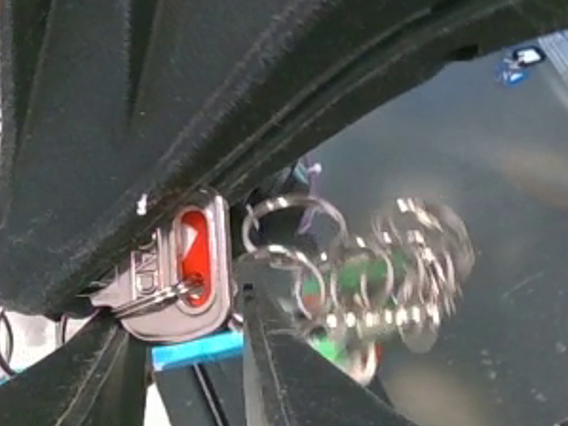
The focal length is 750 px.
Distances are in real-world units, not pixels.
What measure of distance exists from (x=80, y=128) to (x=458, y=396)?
0.518 metres

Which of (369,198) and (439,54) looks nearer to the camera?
(439,54)

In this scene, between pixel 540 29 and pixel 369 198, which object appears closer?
pixel 540 29

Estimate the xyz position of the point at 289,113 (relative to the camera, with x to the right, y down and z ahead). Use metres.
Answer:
(0.001, -0.014, 0.107)

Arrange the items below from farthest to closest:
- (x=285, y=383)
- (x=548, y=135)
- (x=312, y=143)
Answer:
(x=548, y=135) → (x=312, y=143) → (x=285, y=383)

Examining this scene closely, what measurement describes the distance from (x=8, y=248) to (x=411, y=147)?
0.604 meters

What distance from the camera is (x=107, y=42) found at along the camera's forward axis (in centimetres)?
11.0

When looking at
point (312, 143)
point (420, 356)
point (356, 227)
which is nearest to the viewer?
point (312, 143)

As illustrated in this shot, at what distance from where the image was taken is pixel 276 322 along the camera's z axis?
0.393ft

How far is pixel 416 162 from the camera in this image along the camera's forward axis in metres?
0.689

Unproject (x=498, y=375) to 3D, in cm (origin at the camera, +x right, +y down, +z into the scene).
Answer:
(16.8, 12.8, 60.1)

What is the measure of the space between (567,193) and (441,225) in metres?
0.166

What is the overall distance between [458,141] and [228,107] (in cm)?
65.0

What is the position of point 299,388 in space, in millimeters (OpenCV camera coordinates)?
(2, 22, 92)

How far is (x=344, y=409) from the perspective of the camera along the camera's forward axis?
0.086 m

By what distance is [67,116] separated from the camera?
113mm

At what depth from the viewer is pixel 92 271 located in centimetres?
11.4

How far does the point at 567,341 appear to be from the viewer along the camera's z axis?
0.643 m

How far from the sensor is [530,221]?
0.701 m

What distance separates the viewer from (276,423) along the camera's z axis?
81 mm

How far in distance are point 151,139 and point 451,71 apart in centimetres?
70.3
